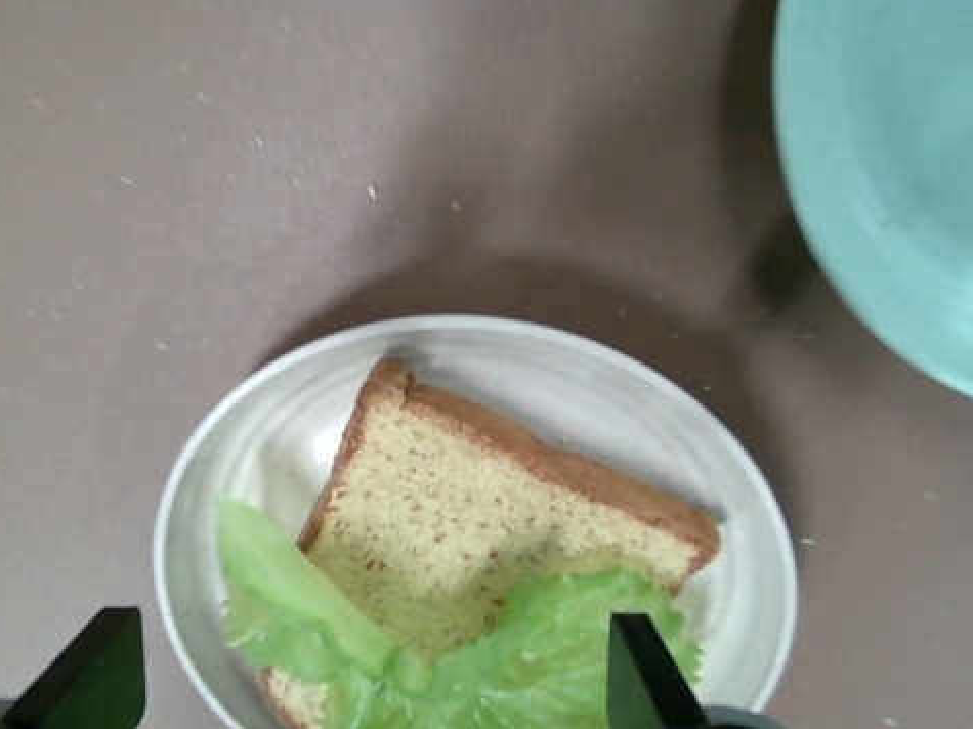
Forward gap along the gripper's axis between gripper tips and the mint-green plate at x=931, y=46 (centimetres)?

The fingertips would draw even with the mint-green plate after a forward move of 4 cm.

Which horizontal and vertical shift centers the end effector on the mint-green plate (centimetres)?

Pointing the fingers straight at the mint-green plate calls for a shift of 13 cm right and 13 cm up.

